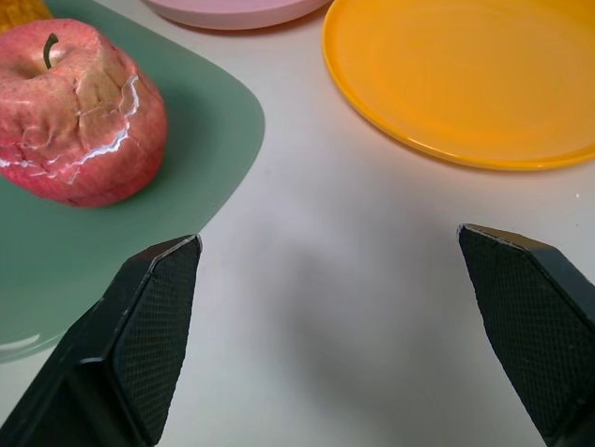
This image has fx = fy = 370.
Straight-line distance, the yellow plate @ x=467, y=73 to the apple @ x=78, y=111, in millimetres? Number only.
221

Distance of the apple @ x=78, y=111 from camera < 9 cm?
no

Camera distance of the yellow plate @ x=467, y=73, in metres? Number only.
0.235

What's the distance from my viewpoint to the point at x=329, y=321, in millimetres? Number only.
161

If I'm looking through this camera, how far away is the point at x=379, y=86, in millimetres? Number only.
228

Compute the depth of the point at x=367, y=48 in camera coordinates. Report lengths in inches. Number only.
9.7

